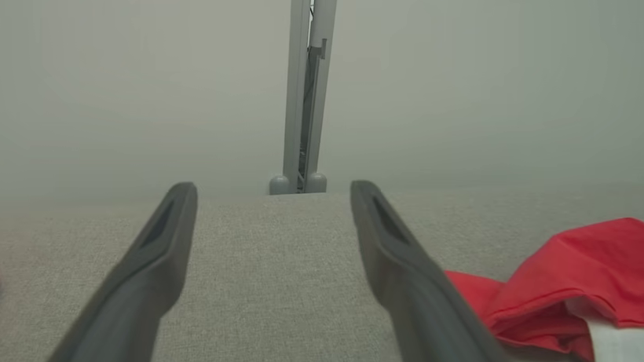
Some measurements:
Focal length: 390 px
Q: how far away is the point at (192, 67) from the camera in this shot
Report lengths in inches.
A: Looks like 23.8 in.
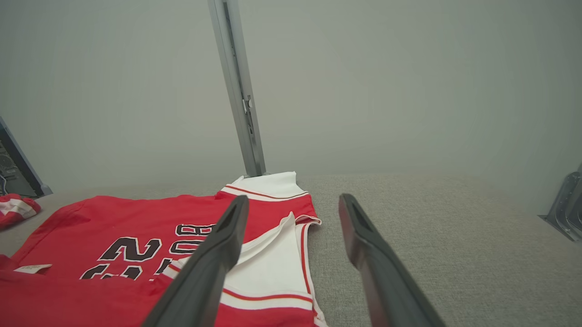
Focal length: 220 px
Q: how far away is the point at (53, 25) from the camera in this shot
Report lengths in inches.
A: Looks like 24.5 in.
